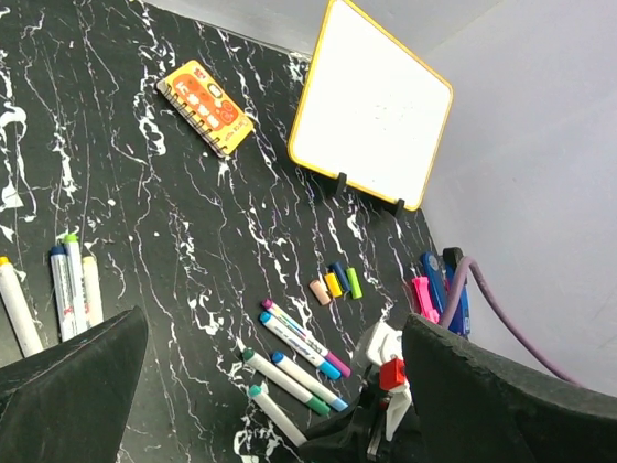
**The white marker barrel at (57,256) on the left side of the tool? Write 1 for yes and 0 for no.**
1

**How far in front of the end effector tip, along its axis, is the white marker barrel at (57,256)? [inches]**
Around 5.4 inches

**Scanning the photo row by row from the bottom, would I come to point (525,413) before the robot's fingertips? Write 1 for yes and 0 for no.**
1

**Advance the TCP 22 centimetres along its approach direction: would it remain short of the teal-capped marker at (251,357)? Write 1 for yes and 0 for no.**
0

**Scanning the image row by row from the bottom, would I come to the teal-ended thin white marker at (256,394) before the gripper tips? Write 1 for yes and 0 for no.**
1

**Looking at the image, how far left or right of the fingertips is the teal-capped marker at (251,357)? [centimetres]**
Left: 2.3 centimetres

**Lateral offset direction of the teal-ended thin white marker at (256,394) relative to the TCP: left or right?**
Left

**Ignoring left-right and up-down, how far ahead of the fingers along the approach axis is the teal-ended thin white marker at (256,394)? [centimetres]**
Around 9.4 centimetres

